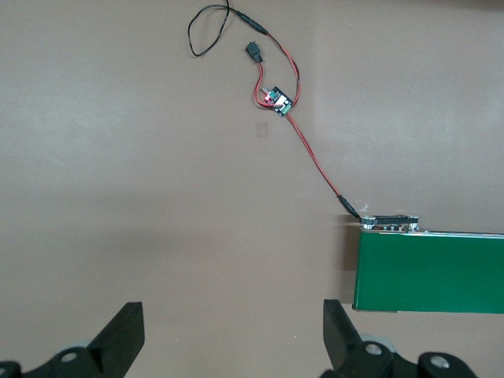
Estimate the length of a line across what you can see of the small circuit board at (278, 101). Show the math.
True size ≈ 5.1 cm
Edges: (268, 91), (287, 110)
Size in pixels = √((287 - 268)² + (110 - 91)²) = 27 px
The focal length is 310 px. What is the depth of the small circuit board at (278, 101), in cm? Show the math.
Depth = focal length × true size / size in pixels = 310 × 5.1 / 27 = 58.6 cm
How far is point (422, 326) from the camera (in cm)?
65.3
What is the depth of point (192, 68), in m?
0.577
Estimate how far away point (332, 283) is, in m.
0.637
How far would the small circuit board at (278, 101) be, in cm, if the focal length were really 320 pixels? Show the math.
Depth = focal length × true size / size in pixels = 320 × 5.1 / 27 = 60.4 cm
